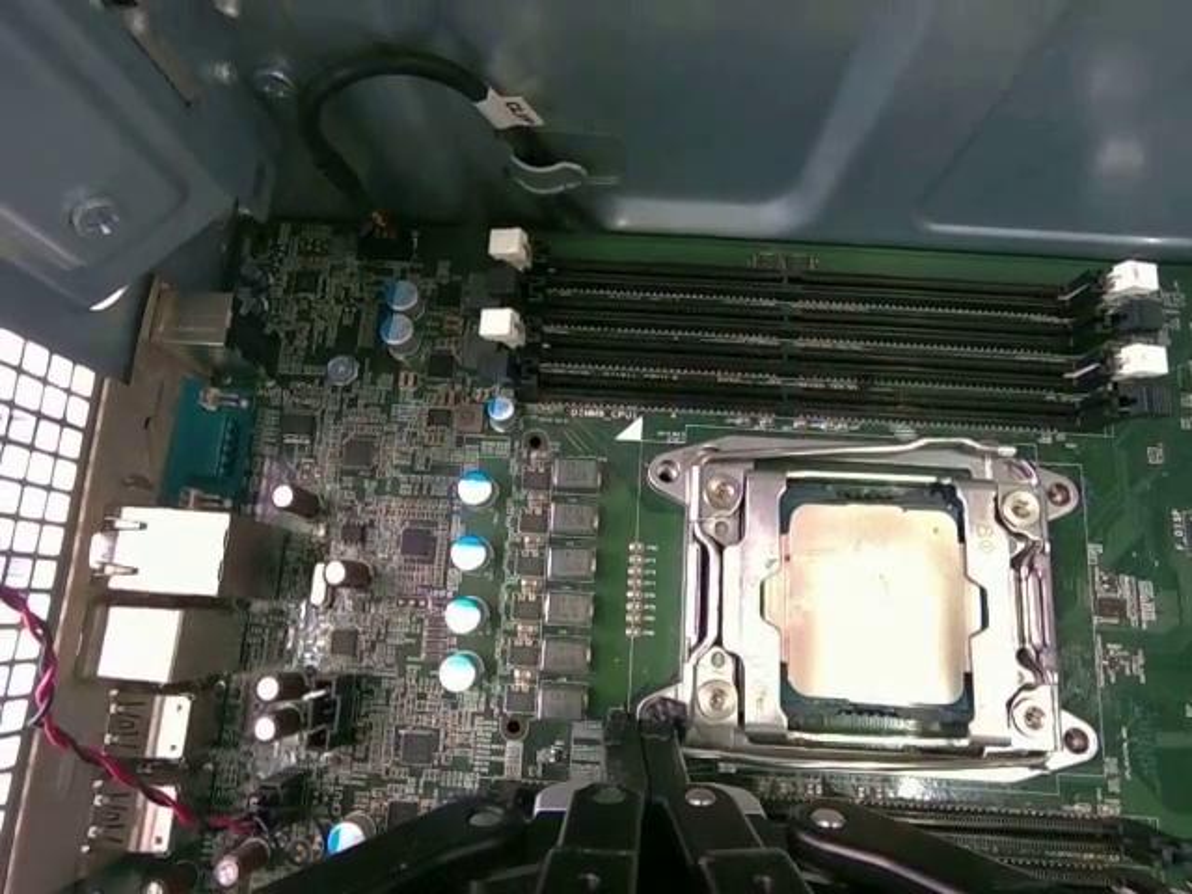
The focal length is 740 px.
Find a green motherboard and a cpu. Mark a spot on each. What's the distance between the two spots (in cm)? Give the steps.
Green motherboard: pixel (392, 557), depth ≈ 17.6 cm
Cpu: pixel (878, 600), depth ≈ 16.5 cm
Offset in the image plane ≈ 11.2 cm
Depth offset = 17.6 − 16.5 = 1.1 cm
Straight-line distance = √(offset in the image plane² + depth offset²) = √(11.2² + 1.1²) = 11.3 cm
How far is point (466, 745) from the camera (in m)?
0.167
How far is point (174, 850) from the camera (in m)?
0.152
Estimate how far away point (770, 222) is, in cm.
19.0
